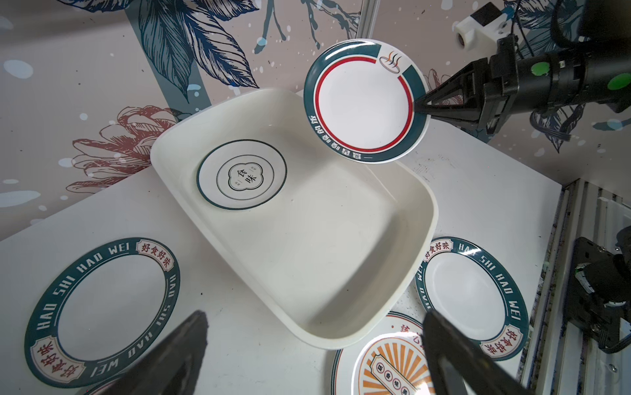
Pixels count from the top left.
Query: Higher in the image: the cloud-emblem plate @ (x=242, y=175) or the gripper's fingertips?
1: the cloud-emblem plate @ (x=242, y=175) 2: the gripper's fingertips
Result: 1
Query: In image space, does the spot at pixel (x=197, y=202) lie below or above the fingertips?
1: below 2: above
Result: 2
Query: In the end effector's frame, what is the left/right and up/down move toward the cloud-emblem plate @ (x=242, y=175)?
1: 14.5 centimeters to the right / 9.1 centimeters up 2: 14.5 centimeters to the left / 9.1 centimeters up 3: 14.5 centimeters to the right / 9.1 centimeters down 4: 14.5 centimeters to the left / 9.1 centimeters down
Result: 4
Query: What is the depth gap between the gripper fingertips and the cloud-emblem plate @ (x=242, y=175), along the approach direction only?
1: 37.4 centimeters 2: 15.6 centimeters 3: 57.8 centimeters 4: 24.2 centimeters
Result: 1
